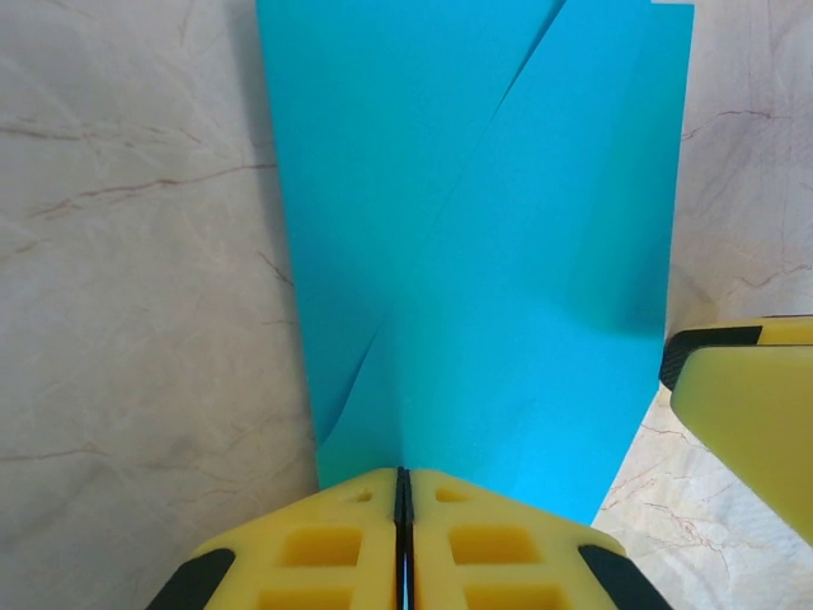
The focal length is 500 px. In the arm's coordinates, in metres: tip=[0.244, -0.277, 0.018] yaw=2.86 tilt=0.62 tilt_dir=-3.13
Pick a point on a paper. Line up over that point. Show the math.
Paper: at (508, 254)
Spot straight below the gripper: (396, 489)
Offset right in the image ≈ 0.025 m
Offset up in the image ≈ 0.044 m
Image right, in the arm's axes = (cos(yaw), sin(yaw)) = (cos(2.86), sin(2.86)) = (-0.961, 0.278)
Image up, in the arm's axes = (-sin(yaw), cos(yaw)) = (-0.278, -0.961)
Move = offset right × image right + offset up × image up = 0.025 × (-0.961, 0.278) + 0.044 × (-0.278, -0.961) = (-0.036, -0.035) m
Target = tip + move = (0.244, -0.277) + (-0.036, -0.035) = (0.208, -0.312) m
Distance to move = √((-0.036)² + (-0.035)²) = 0.050 m
Already lined up (within 0.02 m)? 0.050 ≥ 0.02, so no
